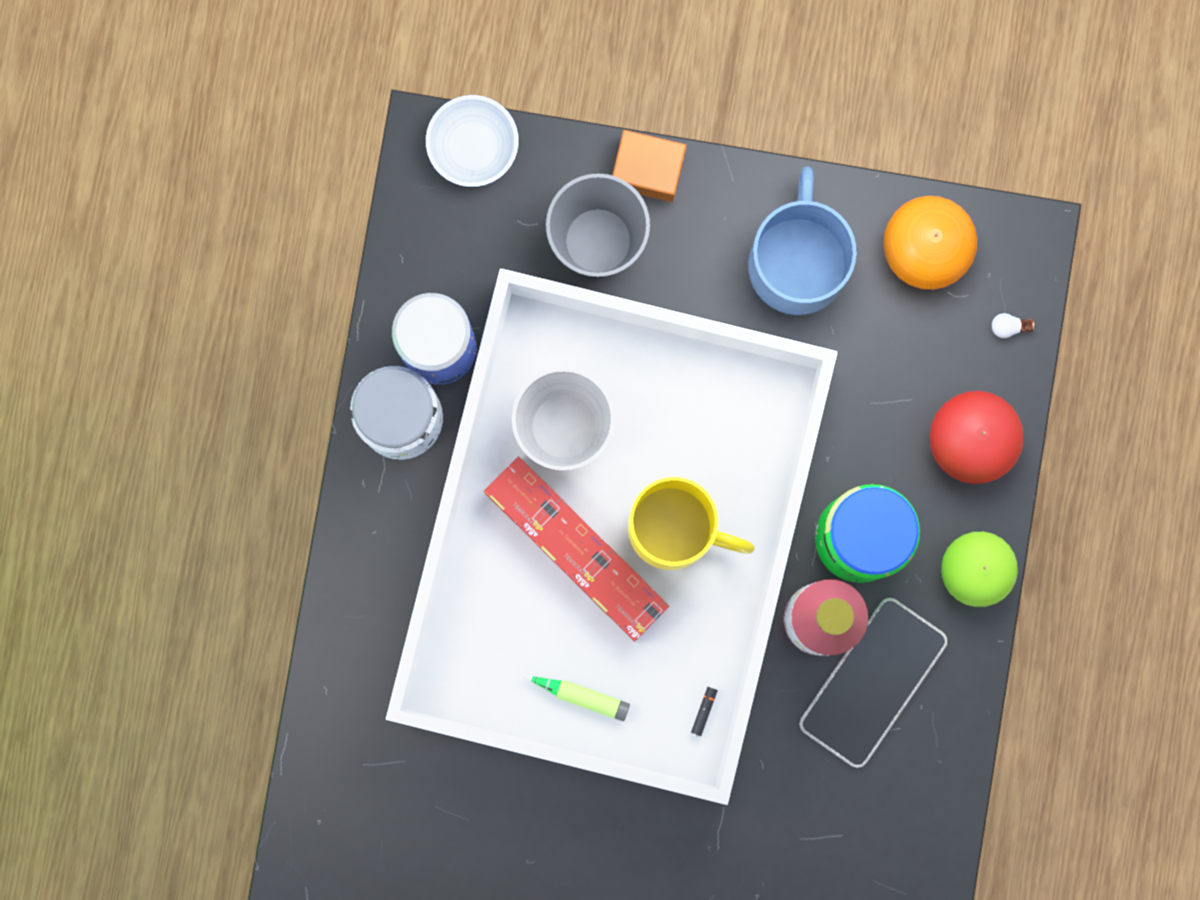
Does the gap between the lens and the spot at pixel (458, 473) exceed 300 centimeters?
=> No.
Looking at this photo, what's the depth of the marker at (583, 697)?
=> 227 centimeters.
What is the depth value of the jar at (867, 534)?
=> 217 centimeters.
